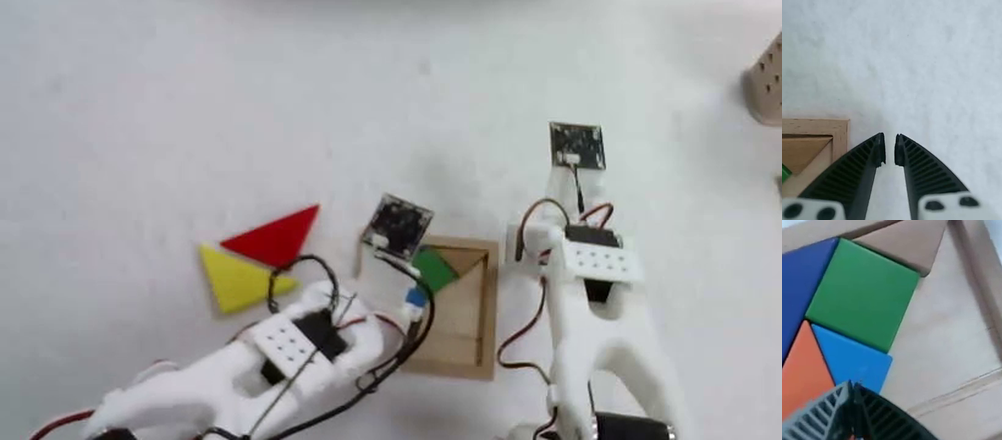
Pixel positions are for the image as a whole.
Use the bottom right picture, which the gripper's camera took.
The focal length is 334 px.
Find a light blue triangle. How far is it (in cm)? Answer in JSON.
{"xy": [852, 358], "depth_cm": 13.5}
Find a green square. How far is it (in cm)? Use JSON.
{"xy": [864, 293], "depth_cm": 13.8}
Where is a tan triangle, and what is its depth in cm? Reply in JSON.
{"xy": [909, 234], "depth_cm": 14.4}
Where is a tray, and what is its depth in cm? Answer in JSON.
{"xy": [826, 224], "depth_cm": 14.1}
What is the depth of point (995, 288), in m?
0.148
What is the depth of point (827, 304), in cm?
13.6
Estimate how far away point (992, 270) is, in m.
0.149
